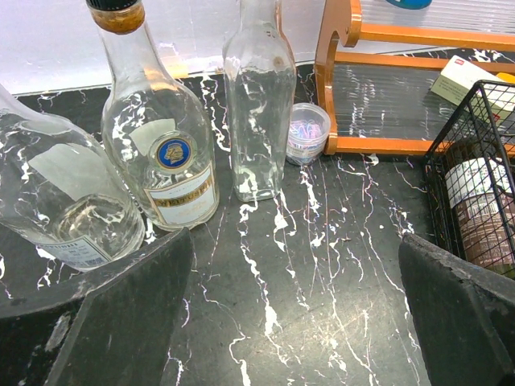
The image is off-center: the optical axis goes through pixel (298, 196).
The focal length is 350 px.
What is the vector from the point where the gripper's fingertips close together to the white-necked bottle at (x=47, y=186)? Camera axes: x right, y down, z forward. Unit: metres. (-0.173, -0.024, 0.092)
